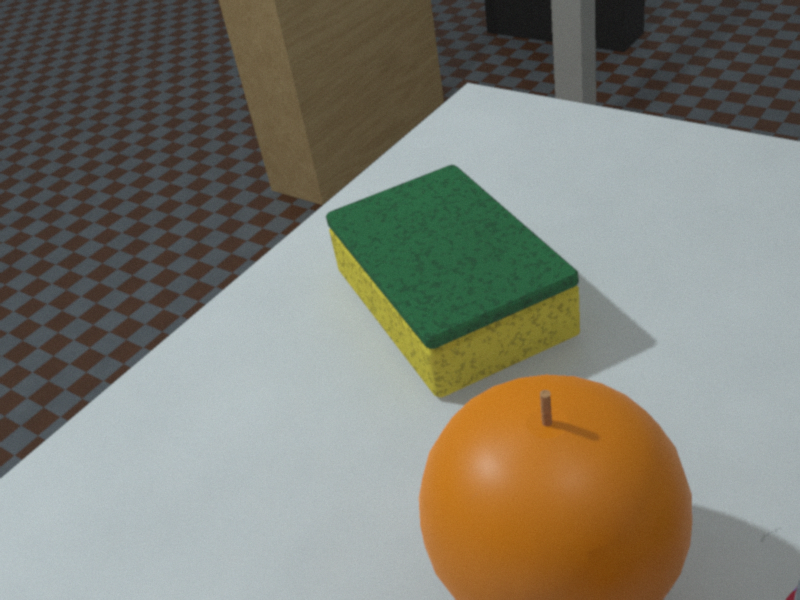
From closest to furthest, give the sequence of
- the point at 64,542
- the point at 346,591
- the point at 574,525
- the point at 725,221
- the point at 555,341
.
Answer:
1. the point at 574,525
2. the point at 346,591
3. the point at 64,542
4. the point at 555,341
5. the point at 725,221

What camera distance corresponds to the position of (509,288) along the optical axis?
320mm

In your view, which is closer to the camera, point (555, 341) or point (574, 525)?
point (574, 525)

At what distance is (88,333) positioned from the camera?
1.864m

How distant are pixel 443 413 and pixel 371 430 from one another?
0.026 m

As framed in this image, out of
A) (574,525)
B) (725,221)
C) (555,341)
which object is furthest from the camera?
(725,221)

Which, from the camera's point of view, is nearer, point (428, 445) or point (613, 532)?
point (613, 532)

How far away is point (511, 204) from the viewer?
41.4 centimetres

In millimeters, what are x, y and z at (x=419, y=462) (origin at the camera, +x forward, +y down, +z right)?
(305, 54, 7)

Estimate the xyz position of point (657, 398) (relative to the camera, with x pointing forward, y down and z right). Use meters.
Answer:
(0.311, 0.034, 0.088)

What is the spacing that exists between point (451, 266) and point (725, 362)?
10.2 centimetres

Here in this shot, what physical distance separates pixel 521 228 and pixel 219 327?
0.427 feet

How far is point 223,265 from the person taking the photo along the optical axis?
1980 millimetres

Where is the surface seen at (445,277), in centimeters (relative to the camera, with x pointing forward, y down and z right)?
(33.0, -0.8, 1.6)

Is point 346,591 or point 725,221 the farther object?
point 725,221

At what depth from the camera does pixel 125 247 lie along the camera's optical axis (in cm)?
209.3

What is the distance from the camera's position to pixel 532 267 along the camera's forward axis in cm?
32.7

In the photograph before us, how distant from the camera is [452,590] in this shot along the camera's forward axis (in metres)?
0.230

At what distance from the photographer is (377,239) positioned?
0.354 metres

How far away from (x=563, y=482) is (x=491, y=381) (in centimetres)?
11.8

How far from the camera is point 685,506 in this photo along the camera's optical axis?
22.4cm

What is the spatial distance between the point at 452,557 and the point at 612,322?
0.488ft

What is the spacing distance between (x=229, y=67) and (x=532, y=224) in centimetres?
254.8
